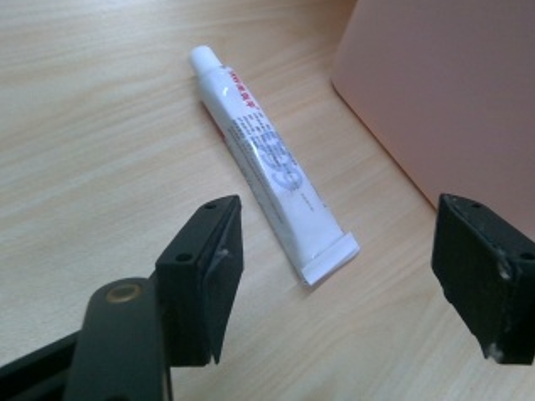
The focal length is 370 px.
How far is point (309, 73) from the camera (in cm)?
22.4
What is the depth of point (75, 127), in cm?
16.5
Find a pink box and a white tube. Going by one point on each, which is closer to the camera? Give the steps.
Pink box: pixel (502, 88), depth ≈ 14.2 cm
White tube: pixel (319, 248), depth ≈ 16.3 cm
Compare the depths: 14.2 < 16.3
Closer to the camera: pink box
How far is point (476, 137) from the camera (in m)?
0.161
